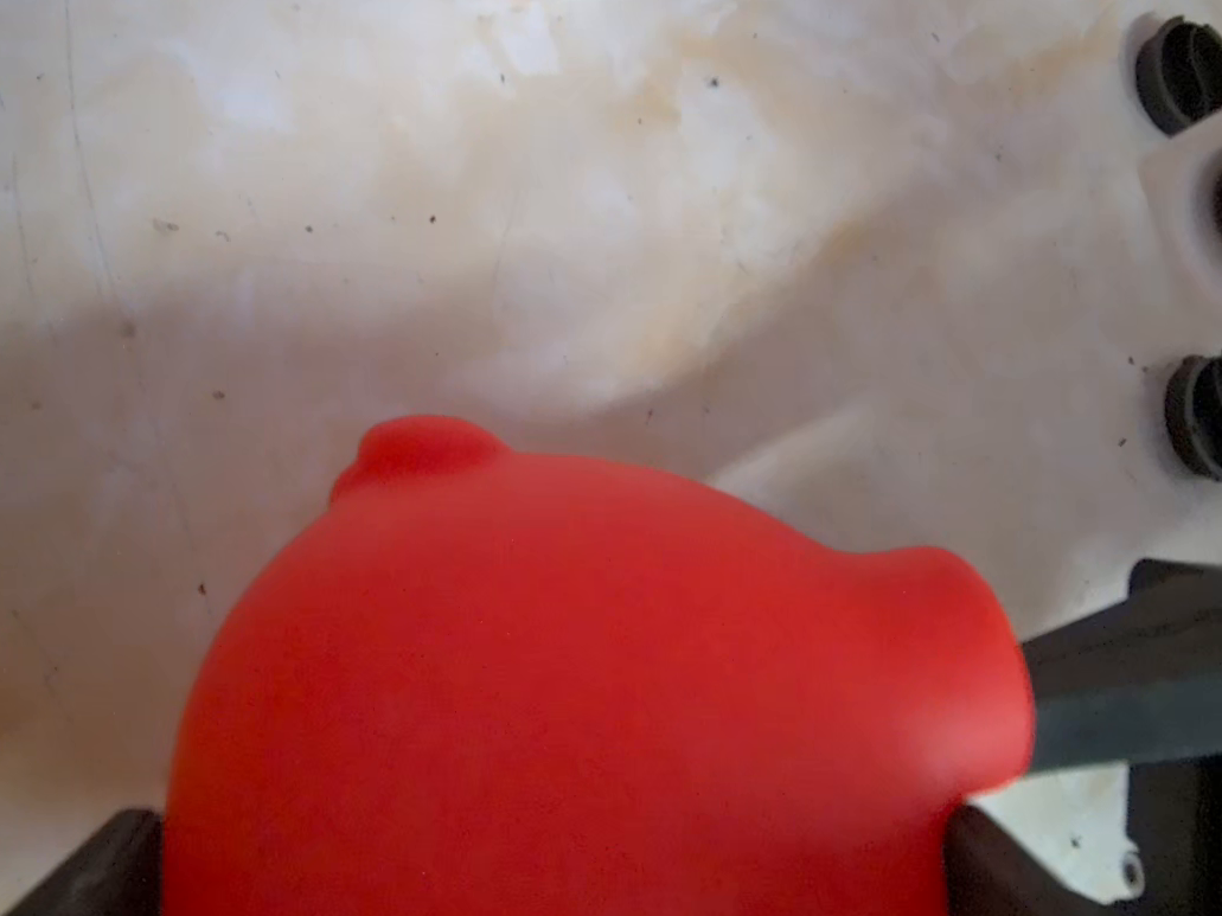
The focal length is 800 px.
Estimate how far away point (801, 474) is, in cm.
19.3
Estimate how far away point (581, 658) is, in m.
0.08
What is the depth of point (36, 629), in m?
0.14
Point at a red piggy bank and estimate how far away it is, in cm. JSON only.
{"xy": [588, 741], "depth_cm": 7.4}
